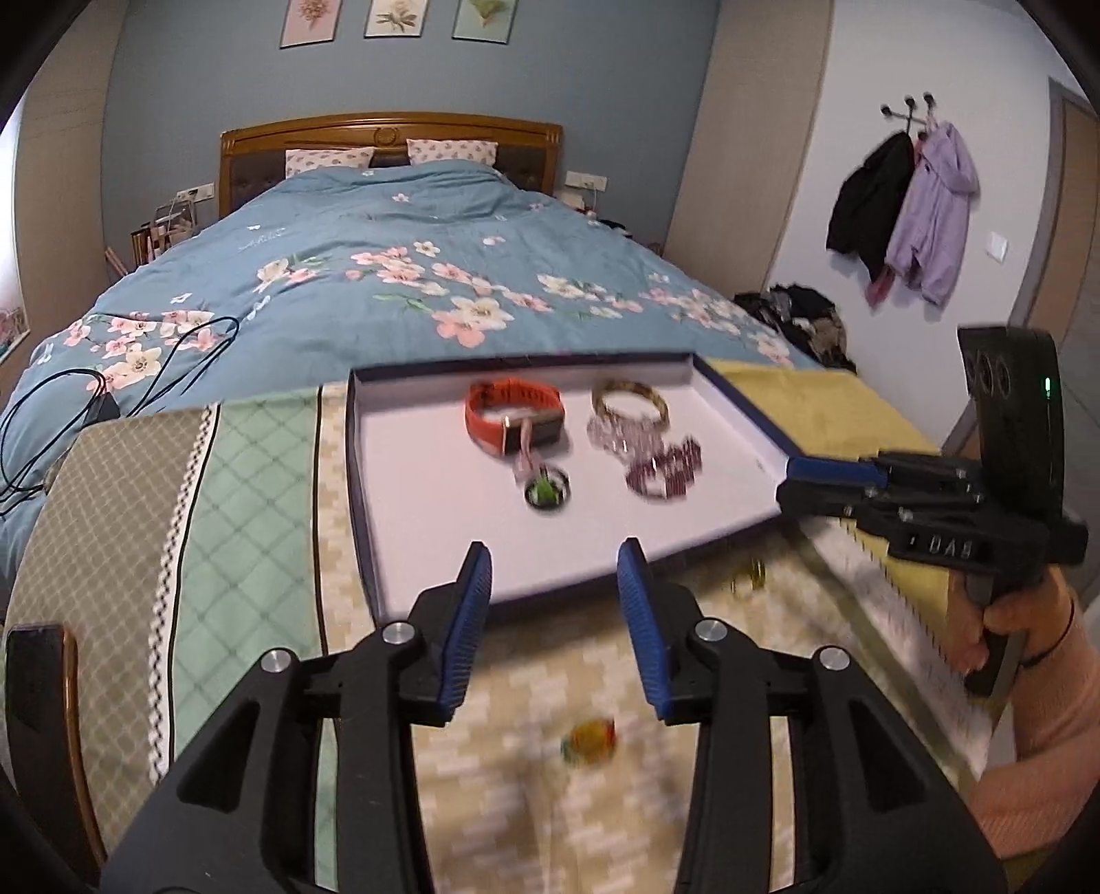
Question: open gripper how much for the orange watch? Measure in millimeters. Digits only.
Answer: 63

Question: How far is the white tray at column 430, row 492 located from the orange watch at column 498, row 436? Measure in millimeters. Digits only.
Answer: 54

